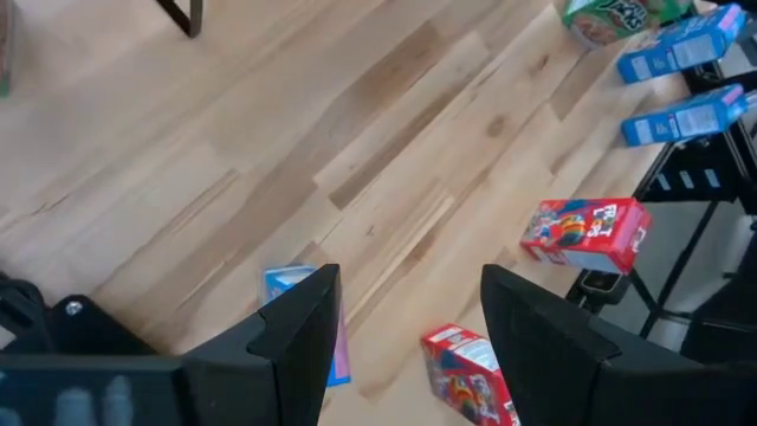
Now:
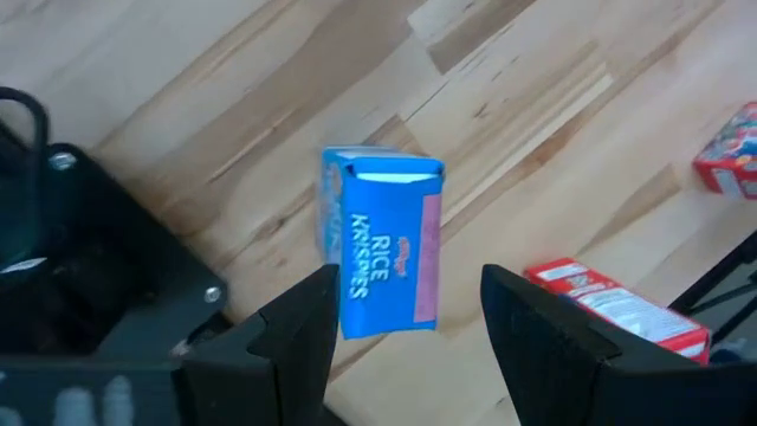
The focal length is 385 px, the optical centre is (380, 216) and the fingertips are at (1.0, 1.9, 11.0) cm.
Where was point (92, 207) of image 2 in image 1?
[94, 338]
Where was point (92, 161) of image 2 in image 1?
[93, 303]
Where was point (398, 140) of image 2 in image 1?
[315, 258]
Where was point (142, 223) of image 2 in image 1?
[132, 343]
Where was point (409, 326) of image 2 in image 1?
[334, 380]
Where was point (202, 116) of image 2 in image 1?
[175, 259]
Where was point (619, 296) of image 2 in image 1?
[479, 344]
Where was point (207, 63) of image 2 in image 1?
[179, 222]
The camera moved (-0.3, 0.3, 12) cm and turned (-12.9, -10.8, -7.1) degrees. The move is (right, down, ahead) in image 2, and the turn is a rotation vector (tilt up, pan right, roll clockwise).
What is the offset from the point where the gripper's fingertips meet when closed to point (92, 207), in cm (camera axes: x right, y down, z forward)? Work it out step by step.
Match in image 1: (94, 338)
Lens distortion: small
Corrected for the turn = (94, 338) rotated by (12.9, 10.8, 7.1) degrees = (195, 213)
Shift in x = 195 - 92 = 103 px
Pixels from centre = 195 - 380 = -185 px
Depth = (focal length * move right - pixels from centre * move ahead) / shift = (385 * (-0.3) - (-185) * 12) / 103 = (-115.5 - (-2220)) / 103 = 2104.5 / 103 = 20.4 cm
Right of the camera: about -15.5 cm
Down from the camera: about -0.5 cm
Offset = (right, down, depth) - fingertips = (-15.5, -0.5, 20.4) - (1.0, 1.9, 11.0) = (-16.5, -2.4, 9.4) cm
Would closing now pinch that exact spot? no
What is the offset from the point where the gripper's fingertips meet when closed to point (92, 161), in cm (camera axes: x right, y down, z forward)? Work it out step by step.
Match in image 1: (93, 303)
Lens distortion: small
Corrected for the turn = (93, 303) rotated by (12.9, 10.8, 7.1) degrees = (194, 183)
Shift in x = 194 - 92 = 102 px
Pixels from centre = 194 - 380 = -186 px
Depth = (focal length * move right - pixels from centre * move ahead) / shift = (385 * (-0.3) - (-186) * 12) / 102 = (-115.5 - (-2232)) / 102 = 2116.5 / 102 = 20.8 cm
Right of the camera: about -15.8 cm
Down from the camera: about -3.0 cm
Offset = (right, down, depth) - fingertips = (-15.8, -3.0, 20.8) - (1.0, 1.9, 11.0) = (-16.8, -4.9, 9.8) cm
Would closing now pinch that exact spot? no
